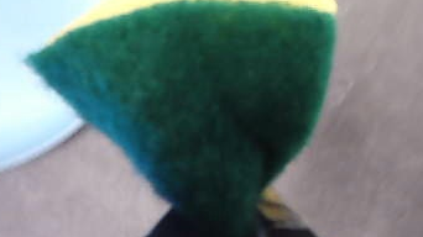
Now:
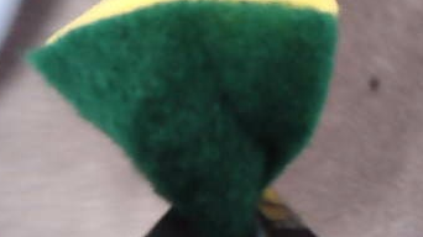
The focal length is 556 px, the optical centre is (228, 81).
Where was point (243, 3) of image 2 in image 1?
moved
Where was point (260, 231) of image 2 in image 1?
on the gripper
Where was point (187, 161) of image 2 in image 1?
moved
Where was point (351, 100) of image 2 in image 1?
hidden
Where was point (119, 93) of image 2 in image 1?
moved
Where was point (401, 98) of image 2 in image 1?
[315, 153]
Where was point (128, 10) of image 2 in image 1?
moved
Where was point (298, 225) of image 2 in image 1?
on the gripper
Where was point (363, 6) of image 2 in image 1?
hidden
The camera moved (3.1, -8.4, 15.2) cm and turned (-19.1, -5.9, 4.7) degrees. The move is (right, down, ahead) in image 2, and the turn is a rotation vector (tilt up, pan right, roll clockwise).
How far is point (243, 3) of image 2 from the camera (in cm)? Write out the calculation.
In image 1: it moved, so can't triangulate
Depth ~ 10.7 cm
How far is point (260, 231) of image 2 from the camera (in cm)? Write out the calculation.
In image 1: it moves with the camera, so can't triangulate
Depth ~ 10.0 cm
